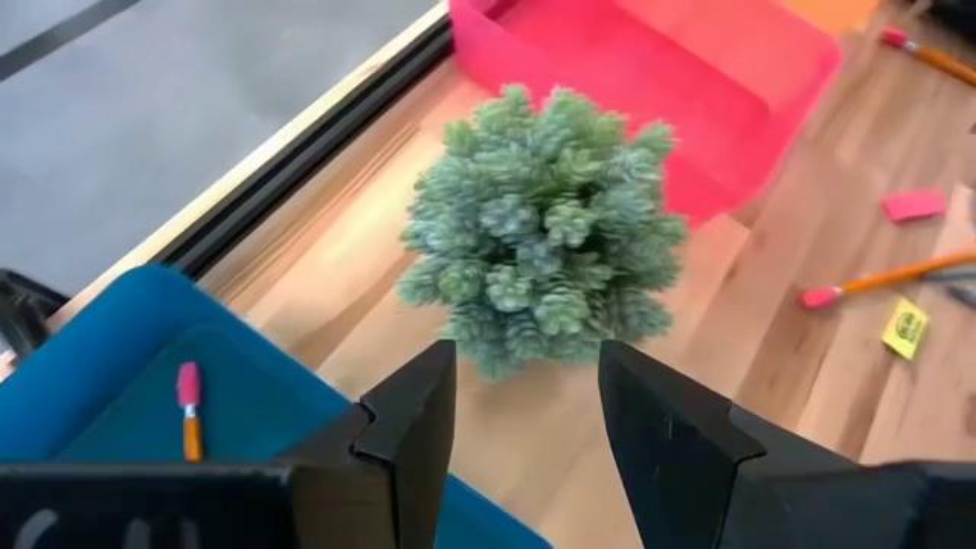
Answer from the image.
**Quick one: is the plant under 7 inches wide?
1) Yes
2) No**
1

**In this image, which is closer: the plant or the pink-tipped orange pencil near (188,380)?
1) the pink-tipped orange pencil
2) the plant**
2

